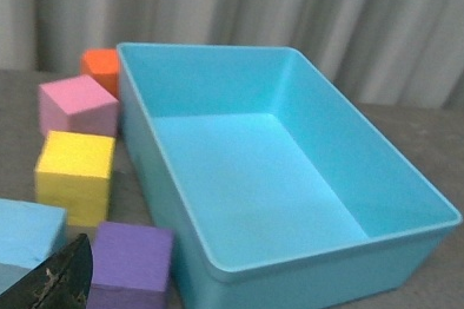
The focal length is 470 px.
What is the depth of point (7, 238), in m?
0.34
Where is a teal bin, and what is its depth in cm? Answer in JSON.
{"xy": [331, 271], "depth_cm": 36.1}
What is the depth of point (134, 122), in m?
0.47
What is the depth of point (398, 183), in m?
0.46
